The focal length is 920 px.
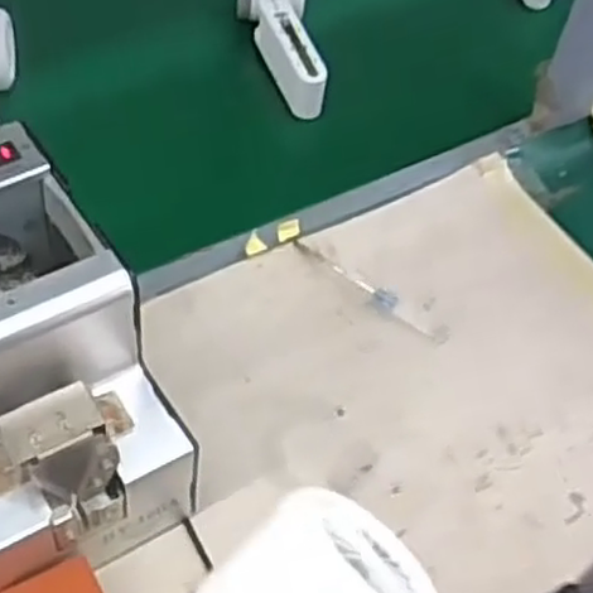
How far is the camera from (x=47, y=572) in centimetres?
42.9

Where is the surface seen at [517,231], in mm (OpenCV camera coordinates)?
(156, -44, 669)

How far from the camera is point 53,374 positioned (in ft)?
1.426

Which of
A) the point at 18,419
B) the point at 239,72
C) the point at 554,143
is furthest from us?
the point at 239,72

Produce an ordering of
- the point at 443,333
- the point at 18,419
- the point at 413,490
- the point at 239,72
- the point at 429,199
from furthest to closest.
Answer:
1. the point at 239,72
2. the point at 429,199
3. the point at 443,333
4. the point at 413,490
5. the point at 18,419

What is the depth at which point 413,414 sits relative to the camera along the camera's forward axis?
1.849 ft

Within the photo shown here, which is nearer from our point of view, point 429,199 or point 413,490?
point 413,490

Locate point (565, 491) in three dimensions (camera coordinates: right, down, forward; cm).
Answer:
(15.4, 11.3, 53.2)

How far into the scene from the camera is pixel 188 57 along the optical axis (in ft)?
2.604

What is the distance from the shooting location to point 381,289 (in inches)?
24.15

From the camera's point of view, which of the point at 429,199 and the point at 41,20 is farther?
the point at 41,20

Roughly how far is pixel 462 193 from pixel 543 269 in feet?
0.265

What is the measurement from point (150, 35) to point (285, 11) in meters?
0.114

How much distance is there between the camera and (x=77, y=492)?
414 mm

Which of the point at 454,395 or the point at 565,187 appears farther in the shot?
the point at 565,187

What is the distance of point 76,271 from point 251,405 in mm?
166

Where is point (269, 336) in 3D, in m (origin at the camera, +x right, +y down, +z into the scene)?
(-0.018, 0.026, 0.578)

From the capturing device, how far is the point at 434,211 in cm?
66.5

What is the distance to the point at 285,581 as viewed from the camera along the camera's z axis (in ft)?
0.752

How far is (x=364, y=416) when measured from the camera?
555 mm

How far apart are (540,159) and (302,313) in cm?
24.7

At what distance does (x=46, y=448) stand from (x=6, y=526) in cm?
4.0

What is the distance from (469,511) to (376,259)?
191 millimetres
